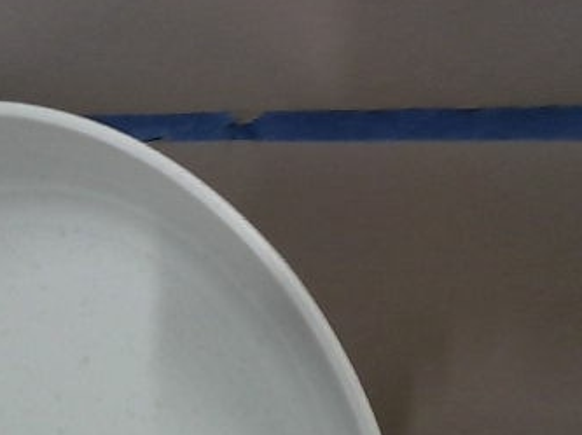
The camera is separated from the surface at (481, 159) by 23.3 cm.
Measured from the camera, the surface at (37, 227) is 20.1 cm away.
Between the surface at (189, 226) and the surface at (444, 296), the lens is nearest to the surface at (189, 226).
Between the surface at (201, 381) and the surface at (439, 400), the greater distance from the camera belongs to the surface at (439, 400).
